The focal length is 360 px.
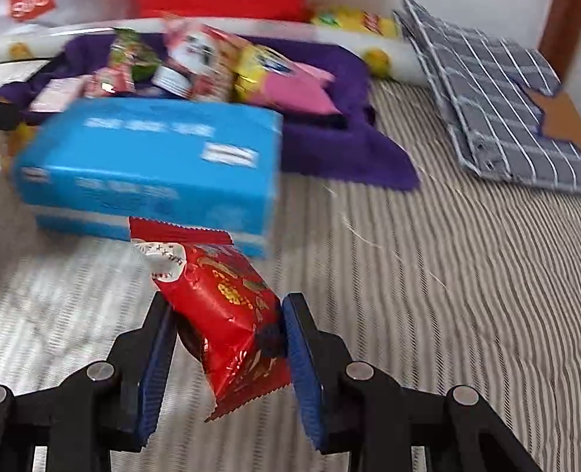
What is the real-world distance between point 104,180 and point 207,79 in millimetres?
116

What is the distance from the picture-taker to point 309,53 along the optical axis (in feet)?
1.274

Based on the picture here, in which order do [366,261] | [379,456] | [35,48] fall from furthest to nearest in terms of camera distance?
[35,48]
[366,261]
[379,456]

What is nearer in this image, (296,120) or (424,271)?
(424,271)

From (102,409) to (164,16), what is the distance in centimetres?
50.3

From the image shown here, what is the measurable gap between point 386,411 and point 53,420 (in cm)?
6.7

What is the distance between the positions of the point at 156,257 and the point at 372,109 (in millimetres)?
248

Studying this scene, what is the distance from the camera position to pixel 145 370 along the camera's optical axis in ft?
0.243

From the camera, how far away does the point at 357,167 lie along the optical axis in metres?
0.271

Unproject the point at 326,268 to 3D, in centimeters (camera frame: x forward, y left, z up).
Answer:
(22.1, -2.2, -2.0)

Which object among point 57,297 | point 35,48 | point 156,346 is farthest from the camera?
point 35,48

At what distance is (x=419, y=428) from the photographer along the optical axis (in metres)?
0.070

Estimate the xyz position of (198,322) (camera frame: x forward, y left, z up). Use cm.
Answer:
(9.8, 2.5, -2.5)

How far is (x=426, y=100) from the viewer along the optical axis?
1.349 ft

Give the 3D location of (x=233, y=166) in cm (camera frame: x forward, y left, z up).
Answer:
(18.2, 2.9, 3.6)

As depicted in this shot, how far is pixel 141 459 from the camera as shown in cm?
13.2

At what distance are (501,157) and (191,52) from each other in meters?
0.283

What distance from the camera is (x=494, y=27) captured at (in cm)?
48.8

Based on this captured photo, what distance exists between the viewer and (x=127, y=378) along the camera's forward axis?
0.232ft

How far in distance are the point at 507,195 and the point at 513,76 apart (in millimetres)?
236

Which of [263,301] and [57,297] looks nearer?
[263,301]

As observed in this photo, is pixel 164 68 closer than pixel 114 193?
No

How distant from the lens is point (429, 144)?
0.339 m
